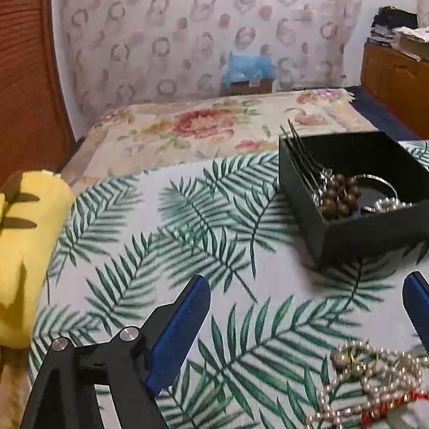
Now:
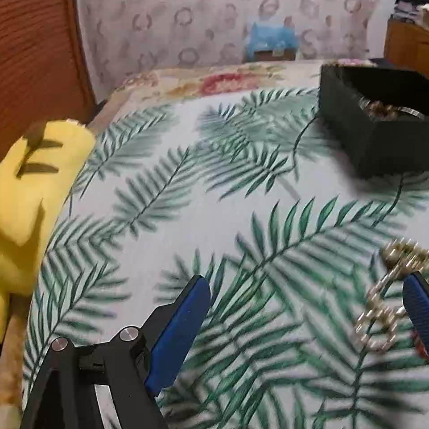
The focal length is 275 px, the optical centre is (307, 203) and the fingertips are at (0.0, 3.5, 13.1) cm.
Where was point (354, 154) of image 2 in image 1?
[311, 247]
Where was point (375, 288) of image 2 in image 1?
[326, 391]
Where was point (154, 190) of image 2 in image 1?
[122, 284]
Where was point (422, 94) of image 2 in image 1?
[388, 157]
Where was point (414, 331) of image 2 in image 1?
[362, 426]
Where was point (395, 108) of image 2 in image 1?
[360, 178]
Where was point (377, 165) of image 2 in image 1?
[334, 254]
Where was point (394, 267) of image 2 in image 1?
[344, 372]
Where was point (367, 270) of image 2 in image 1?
[319, 373]
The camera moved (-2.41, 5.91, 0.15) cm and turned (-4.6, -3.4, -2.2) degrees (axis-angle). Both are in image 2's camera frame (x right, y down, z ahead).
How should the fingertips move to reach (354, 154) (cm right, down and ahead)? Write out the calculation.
Match in image 1: (311, 247)
Lens distortion: small
Corrected for the turn = (311, 247) rotated by (4.6, 3.4, 2.2) degrees = (326, 225)
Disparity in y = 225 - 154 = 71 px
Pixels from centre = 225 - 203 = 22 px
Depth = (focal length × move down - pixels from centre × move ahead) / disparity = (275 × 5.91 - 22 × 0.15) / 71 = (1625.25 - 3.3) / 71 = 1621.95 / 71 = 22.8 cm
Right of the camera = (x - centre x) × depth / focal length = (354 - 307) × 22.8 / 275 = 3.9 cm
Down from the camera = (y - centre y) × depth / focal length = (154 - 203) × 22.8 / 275 = -4.1 cm
Offset = (right, down, depth) - fingertips = (3.9, -4.1, 22.8) - (0.0, 3.5, 13.1) = (3.9, -7.6, 9.7) cm
Is that point where the fingertips would close? no
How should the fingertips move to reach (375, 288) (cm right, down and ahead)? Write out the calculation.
Match in image 1: (326, 391)
Lens distortion: too large to triangulate
Depth by eye ≈ 15.5 cm
Right of the camera ≈ 4.1 cm
Down from the camera ≈ 5.1 cm
Offset = (right, down, depth) - fingertips = (4.1, 5.1, 15.5) - (0.0, 3.5, 13.1) = (4.1, 1.6, 2.4) cm
Is that point where the fingertips would close? no
